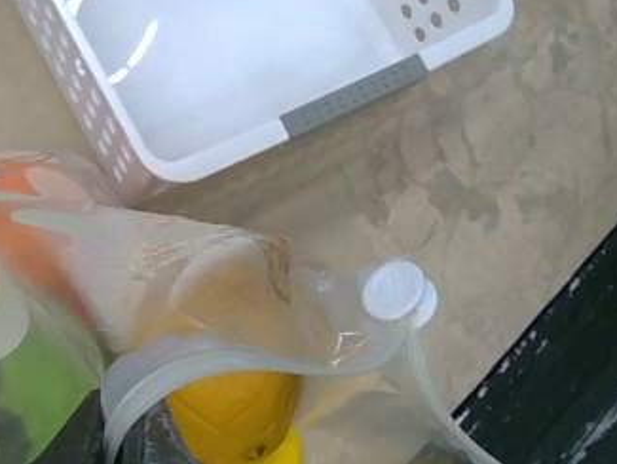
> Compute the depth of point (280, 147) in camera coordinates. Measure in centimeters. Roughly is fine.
45 cm.
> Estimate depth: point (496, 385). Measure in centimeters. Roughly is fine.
46 cm.
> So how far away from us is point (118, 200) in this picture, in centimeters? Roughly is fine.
40 cm.
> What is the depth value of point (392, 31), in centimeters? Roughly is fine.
48 cm.
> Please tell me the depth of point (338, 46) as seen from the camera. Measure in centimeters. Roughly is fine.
47 cm.
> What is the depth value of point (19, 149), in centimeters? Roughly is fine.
39 cm.
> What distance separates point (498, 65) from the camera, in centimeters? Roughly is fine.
52 cm.
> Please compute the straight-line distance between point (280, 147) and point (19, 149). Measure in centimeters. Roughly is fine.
14 cm.
